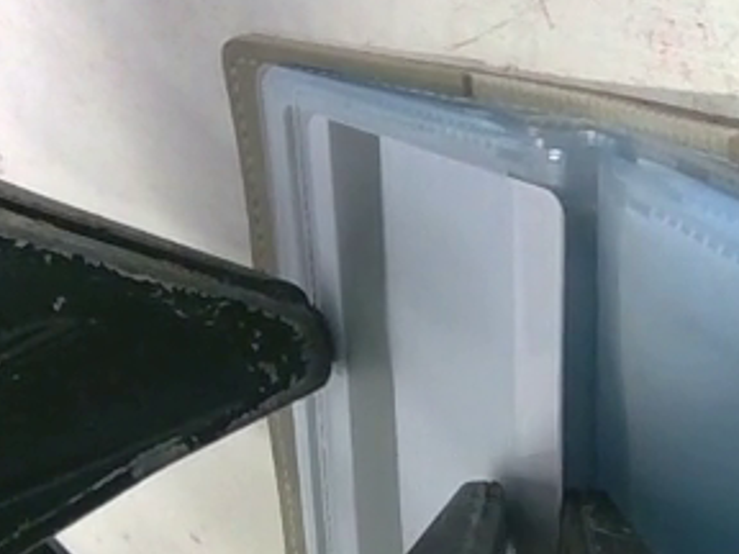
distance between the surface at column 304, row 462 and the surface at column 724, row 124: 11.5 cm.
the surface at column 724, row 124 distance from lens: 11.6 cm.
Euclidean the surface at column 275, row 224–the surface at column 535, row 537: 7.3 cm.
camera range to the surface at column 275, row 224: 19.0 cm.
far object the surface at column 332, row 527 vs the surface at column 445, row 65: The surface at column 332, row 527.
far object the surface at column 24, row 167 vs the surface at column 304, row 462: The surface at column 24, row 167.
